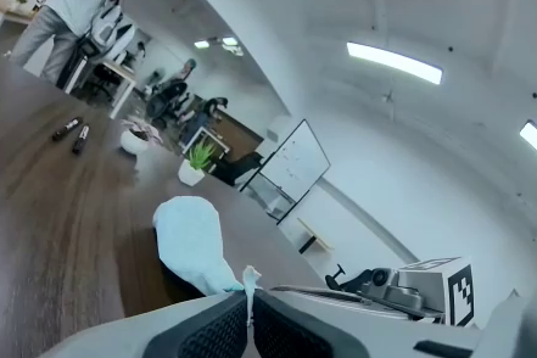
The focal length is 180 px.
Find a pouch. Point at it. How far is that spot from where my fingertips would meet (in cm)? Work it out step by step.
Where the fingertips would meet: at (257, 284), depth ≈ 11.0 cm
Pouch: at (191, 234), depth ≈ 22.0 cm
Ahead = object depth − fingertip depth = 22.0 − 11.0 = 11.0 cm
Right of the fingertips ≈ -7.4 cm
Down from the fingertips ≈ -1.1 cm
Distance = √(ahead² + right² + down²) = √(11.0² + (-7.4)² + (-1.1)²) = 13.3 cm
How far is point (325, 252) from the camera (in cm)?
270.7
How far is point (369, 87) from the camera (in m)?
2.470
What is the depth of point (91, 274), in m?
0.134
